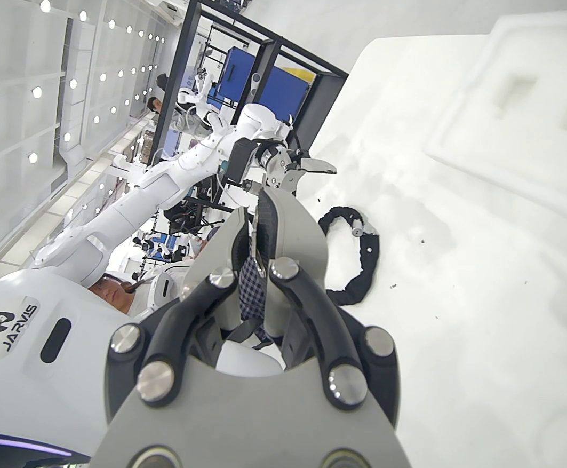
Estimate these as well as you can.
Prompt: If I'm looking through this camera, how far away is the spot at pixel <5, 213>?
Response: 143.1 in

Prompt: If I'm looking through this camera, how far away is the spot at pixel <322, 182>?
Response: 26.6 in

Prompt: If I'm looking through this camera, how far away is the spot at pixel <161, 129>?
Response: 40.1 in

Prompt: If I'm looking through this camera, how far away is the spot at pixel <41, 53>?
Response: 121.1 in

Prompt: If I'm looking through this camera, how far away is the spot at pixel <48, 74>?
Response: 132.9 in

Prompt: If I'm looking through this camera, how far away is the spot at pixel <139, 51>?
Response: 199.6 in

